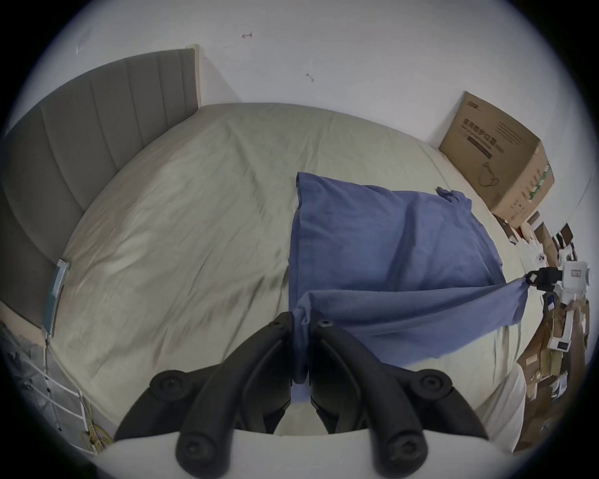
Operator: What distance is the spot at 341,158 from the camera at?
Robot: 419 mm
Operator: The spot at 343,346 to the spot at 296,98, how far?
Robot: 1034 mm
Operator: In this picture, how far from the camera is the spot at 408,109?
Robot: 710 mm
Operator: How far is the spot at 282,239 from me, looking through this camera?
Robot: 250 mm
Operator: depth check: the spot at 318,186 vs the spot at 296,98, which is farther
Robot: The spot at 296,98
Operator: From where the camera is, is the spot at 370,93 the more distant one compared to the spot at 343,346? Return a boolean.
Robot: True
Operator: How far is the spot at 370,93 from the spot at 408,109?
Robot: 256 mm
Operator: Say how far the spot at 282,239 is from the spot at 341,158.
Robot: 299 mm
